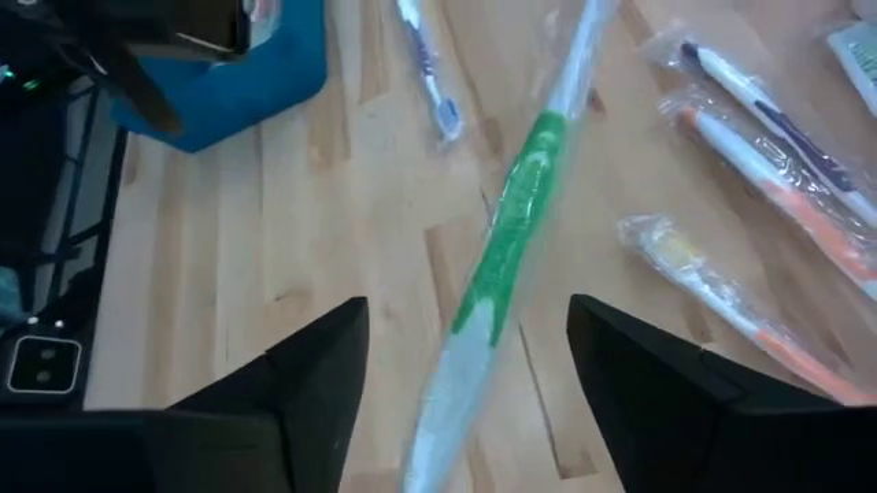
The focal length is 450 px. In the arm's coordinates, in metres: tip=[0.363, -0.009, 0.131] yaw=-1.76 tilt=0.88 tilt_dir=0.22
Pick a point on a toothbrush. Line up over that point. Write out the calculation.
Toothbrush: at (446, 110)
Going straight down, the gripper lands at: (577, 383)
Error right in the image: about -0.064 m
Error up in the image: about 0.183 m
Image right, in the arm's axes = (cos(yaw), sin(yaw)) = (cos(-1.76), sin(-1.76)) = (-0.188, -0.982)
Image up, in the arm's axes = (-sin(yaw), cos(yaw)) = (0.982, -0.188)
Move = error right * image right + error up * image up = -0.064 * (-0.188, -0.982) + 0.183 * (0.982, -0.188) = (0.192, 0.028) m
Target = tip + move = (0.363, -0.009) + (0.192, 0.028) = (0.555, 0.019) m
Length of the move = sqrt(0.192^2 + 0.028^2) = 0.194 m
Already lined up (within 0.02 m)? 0.194 >= 0.02, so no
